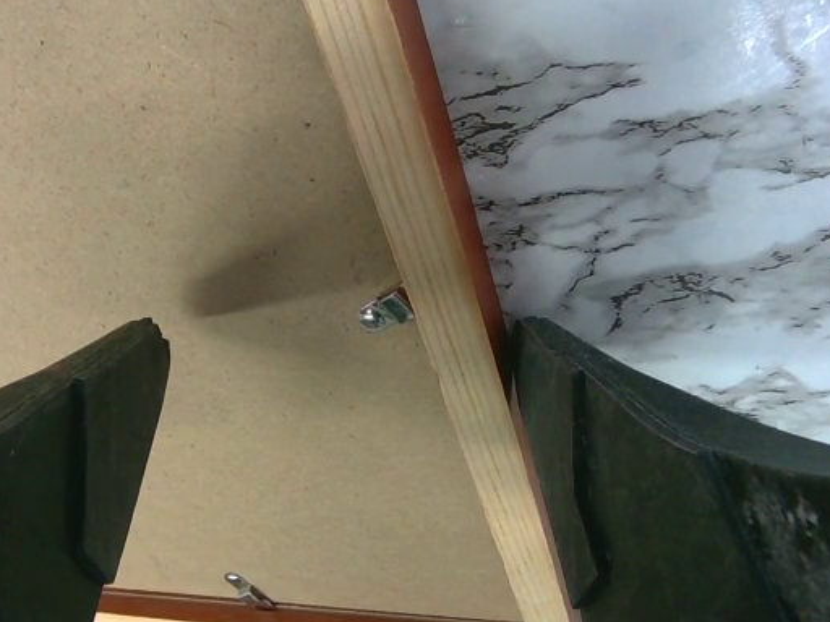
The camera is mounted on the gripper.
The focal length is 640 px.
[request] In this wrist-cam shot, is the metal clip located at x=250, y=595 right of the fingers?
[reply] nope
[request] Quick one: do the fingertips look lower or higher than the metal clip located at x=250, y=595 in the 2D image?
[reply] higher
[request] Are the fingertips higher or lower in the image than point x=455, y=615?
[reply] higher
